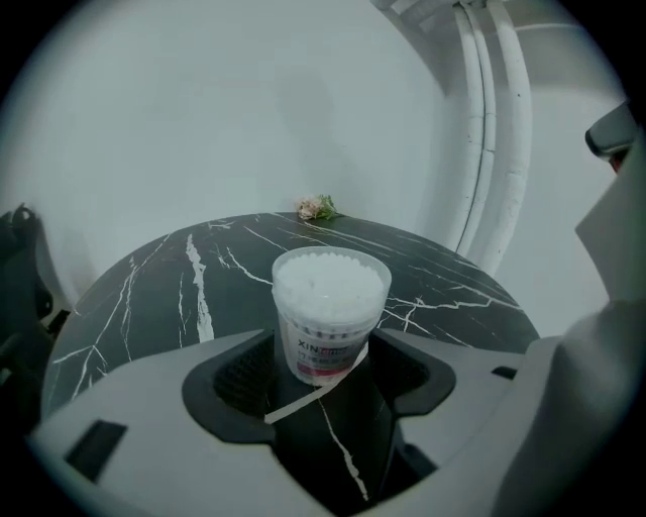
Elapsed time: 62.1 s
How far does pixel (345, 339) lie from the point of view of this shot in inches? -> Somewhere near 2.6 inches.
Pixel (416, 252) and the black marble table seen at (183, 294): which one is nearer to the camera? -> I'd say the black marble table seen at (183, 294).
Tell me: pixel (288, 191) or pixel (357, 196), which is nearer the camera? -> That would be pixel (288, 191).
What's the depth of pixel (329, 372) in this frame in inches? -> Looks like 3.1 inches.
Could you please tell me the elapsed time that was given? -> 62.1 s
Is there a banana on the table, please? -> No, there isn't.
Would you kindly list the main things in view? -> A tub, a table, a flower, pipes, a wall and a gripper.
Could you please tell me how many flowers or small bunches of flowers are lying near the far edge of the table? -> There is one small bunch near the far edge.
